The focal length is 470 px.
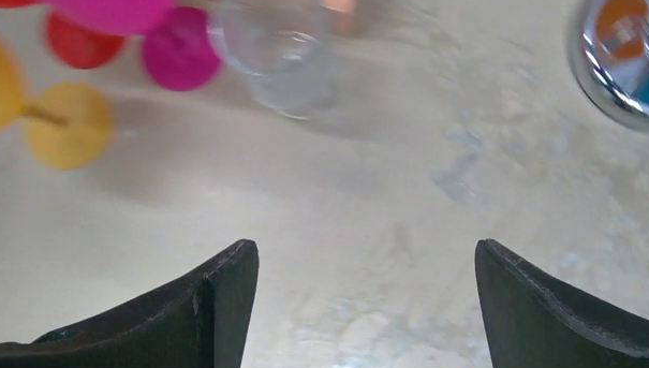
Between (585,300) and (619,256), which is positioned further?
(619,256)

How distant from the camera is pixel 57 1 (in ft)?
0.852

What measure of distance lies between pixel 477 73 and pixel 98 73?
1.054ft

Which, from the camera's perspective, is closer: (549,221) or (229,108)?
(549,221)

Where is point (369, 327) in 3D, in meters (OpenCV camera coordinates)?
(0.036, 0.113, 0.361)

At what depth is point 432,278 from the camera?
361 millimetres

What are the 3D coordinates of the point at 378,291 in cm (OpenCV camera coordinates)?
(4.3, 8.5, 36.4)

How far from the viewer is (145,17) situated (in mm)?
298

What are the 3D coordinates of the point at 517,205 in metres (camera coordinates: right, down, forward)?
(0.156, 0.017, 0.362)

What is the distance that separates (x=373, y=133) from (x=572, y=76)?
0.174 meters

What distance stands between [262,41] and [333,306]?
0.203 m

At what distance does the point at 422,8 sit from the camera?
39.7cm

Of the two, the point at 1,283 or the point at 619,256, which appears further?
the point at 1,283

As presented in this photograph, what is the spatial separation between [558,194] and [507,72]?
11.0 centimetres

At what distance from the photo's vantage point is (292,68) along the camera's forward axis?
0.285m

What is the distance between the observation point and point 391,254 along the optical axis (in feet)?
1.205

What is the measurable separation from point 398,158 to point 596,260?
0.587ft

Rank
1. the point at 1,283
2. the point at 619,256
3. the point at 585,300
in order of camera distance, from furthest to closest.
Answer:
the point at 1,283 → the point at 619,256 → the point at 585,300

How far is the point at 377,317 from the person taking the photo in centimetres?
36.1

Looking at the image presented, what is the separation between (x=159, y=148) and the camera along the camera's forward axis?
1.318ft

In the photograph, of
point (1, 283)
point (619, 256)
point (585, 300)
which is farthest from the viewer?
point (1, 283)

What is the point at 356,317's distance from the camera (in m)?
0.363

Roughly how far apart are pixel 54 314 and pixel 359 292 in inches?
9.68
